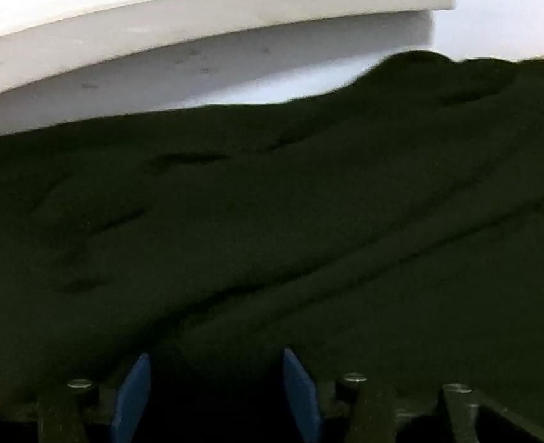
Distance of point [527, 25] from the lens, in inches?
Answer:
That's 22.7 in.
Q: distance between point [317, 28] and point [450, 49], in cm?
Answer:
I get 20.7 cm.
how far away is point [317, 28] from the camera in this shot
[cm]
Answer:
Close to 33.9 cm.
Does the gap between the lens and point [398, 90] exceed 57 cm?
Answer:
No
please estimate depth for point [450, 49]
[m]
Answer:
0.466 m.
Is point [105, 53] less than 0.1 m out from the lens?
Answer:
No
